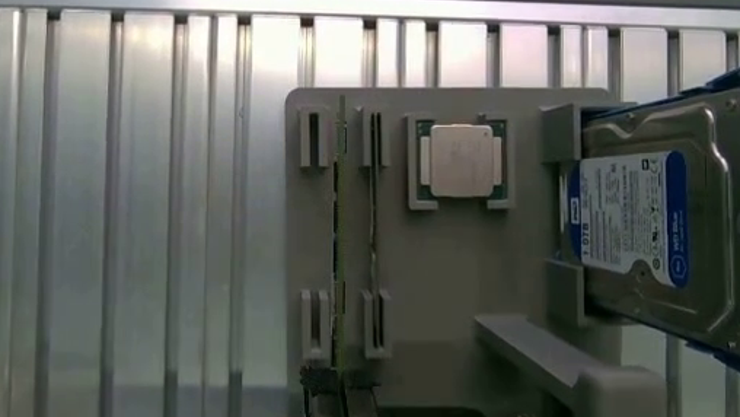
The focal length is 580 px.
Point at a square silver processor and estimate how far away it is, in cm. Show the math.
Location: (465, 158)
Endpoints: (464, 124), (464, 197)
Size in the image = 197 - 124 = 73 px
Actual size ≈ 4.3 cm
Distance = focal length × actual size / size in the image = 580 × 4.3 / 73 = 34.2 cm
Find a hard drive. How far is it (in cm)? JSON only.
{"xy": [669, 207], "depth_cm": 24.8}
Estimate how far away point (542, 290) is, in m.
0.35
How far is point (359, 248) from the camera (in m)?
0.35
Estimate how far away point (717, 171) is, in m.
0.22
